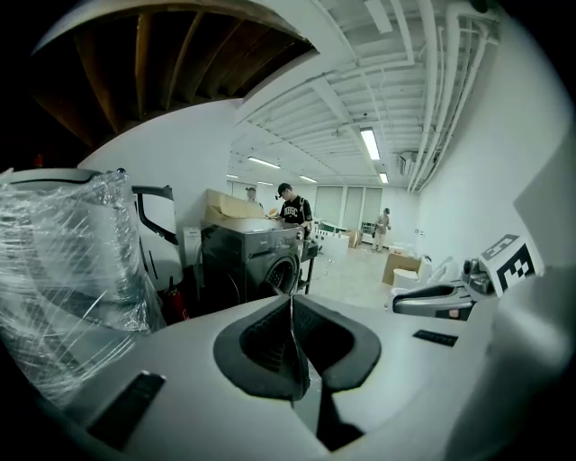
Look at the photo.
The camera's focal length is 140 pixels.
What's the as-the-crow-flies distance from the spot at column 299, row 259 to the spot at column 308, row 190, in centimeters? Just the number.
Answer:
481.5
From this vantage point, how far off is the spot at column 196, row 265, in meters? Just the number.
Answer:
0.883
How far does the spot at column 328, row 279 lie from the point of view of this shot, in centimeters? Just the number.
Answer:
245.2
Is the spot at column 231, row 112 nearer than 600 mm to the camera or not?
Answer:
no
